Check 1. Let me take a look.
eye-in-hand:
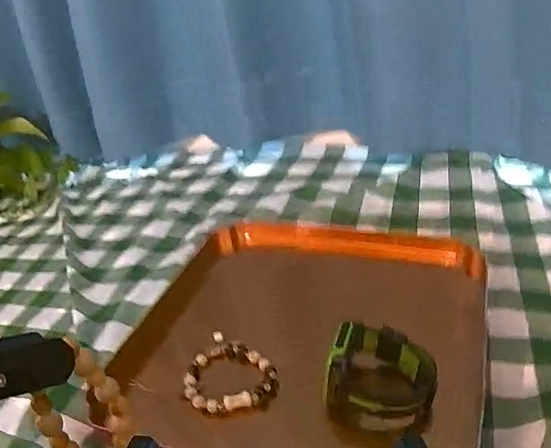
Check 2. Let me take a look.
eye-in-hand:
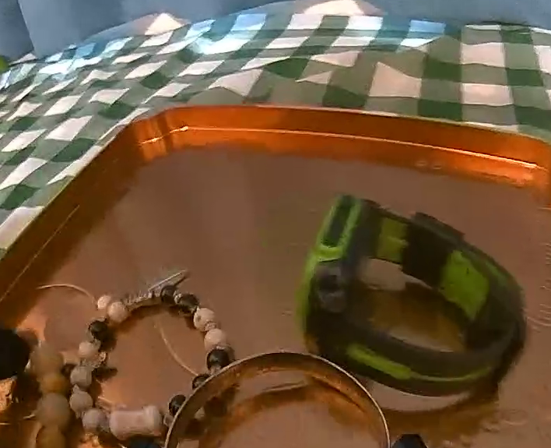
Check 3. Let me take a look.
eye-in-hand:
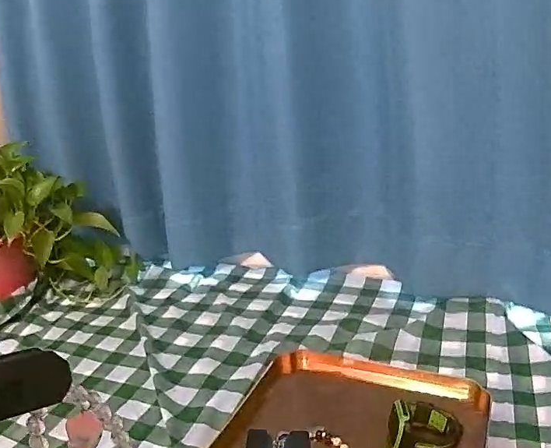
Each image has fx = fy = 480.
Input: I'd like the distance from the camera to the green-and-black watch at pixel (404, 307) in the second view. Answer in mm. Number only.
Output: 161
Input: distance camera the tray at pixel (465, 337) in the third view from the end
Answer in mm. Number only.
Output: 308
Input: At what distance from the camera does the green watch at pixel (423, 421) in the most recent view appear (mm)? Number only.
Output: 421
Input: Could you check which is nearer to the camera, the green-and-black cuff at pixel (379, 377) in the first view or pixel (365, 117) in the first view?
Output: green-and-black cuff at pixel (379, 377) in the first view
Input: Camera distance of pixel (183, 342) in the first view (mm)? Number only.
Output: 351
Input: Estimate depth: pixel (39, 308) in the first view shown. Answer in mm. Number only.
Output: 427
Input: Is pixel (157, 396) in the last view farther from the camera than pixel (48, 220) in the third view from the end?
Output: No
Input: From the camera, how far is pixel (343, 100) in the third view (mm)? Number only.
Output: 686
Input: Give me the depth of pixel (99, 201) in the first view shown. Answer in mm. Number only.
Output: 638
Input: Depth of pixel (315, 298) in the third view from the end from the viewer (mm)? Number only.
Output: 376
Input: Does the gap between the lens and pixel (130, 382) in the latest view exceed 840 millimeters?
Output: No
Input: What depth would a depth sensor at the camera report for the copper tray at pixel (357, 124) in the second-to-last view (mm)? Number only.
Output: 246
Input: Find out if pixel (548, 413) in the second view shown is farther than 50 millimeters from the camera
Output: Yes
